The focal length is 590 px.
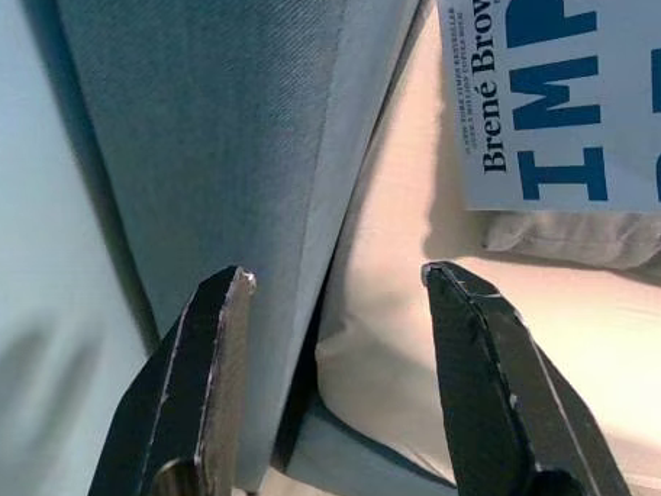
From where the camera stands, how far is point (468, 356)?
8.8 centimetres

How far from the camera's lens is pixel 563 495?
69 mm

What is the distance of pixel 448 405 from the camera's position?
0.321 ft

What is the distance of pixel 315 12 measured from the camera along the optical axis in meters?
0.18

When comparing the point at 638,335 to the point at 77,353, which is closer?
the point at 77,353

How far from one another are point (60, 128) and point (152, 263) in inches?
5.15

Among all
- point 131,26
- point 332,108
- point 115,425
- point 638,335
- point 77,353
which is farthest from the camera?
point 638,335

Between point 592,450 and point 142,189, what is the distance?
249mm

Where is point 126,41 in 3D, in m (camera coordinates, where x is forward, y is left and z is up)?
(0.193, 0.069, 0.070)

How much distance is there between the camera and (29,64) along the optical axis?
0.676ft

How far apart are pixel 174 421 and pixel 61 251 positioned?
0.24 m

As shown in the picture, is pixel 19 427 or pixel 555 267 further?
pixel 555 267

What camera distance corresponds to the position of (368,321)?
0.48m

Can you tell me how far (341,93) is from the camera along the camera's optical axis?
0.768ft

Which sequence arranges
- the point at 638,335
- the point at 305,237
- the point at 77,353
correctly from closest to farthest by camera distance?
the point at 305,237, the point at 77,353, the point at 638,335

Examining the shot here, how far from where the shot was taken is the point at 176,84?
0.20 metres

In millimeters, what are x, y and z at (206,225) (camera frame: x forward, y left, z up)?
(284, 61, 11)

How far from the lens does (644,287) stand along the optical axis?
0.50 meters

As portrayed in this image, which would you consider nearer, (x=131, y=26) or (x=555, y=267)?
(x=131, y=26)

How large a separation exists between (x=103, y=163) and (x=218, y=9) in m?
0.14

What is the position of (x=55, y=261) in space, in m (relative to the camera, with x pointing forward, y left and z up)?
(0.278, 0.133, -0.007)

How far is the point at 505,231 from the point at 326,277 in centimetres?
15.0

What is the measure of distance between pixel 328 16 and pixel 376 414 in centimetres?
40.6
